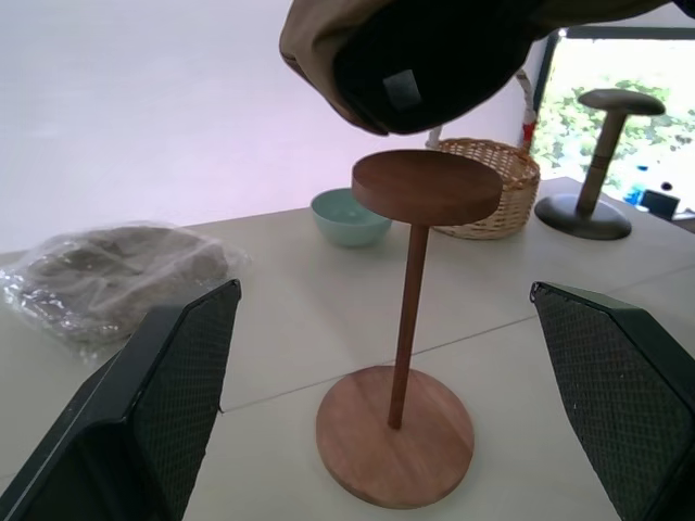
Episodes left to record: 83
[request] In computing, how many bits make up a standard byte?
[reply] A standard byte is made up of eight bits.
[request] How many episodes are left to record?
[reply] There are 83 episodes left to record.
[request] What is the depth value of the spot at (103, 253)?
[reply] 18.5 in.
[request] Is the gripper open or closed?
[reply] The gripper is open, with its two jaws spread wide apart.
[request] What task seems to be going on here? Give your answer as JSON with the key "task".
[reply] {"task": "placing a hat on a wooden stand or taking it off"}
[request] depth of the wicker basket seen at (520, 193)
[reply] 25.3 in.
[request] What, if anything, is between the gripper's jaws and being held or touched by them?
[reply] The jaws don't appear to be holding or touching anything.
